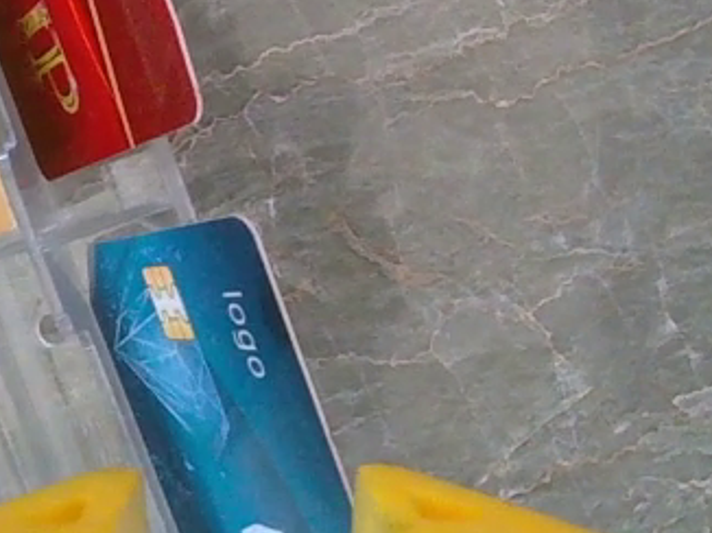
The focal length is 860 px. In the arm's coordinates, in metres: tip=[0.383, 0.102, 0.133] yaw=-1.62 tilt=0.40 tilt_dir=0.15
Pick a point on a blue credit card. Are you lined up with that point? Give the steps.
Blue credit card: at (217, 387)
Where the gripper would land: (260, 449)
Error right in the image ≈ -0.005 m
Error up in the image ≈ 0.008 m
Image right, in the arm's axes = (cos(yaw), sin(yaw)) = (cos(-1.62), sin(-1.62)) = (-0.049, -0.999)
Image up, in the arm's axes = (-sin(yaw), cos(yaw)) = (0.999, -0.049)
Move = error right × image right + error up × image up = -0.005 × (-0.049, -0.999) + 0.008 × (0.999, -0.049) = (0.008, 0.005) m
New position = tip + move = (0.383, 0.102) + (0.008, 0.005) = (0.391, 0.107) m
Length of the move = √(0.008² + 0.005²) = 0.009 m
Lined up (within 0.02 m)? 0.009 < 0.02, so yes
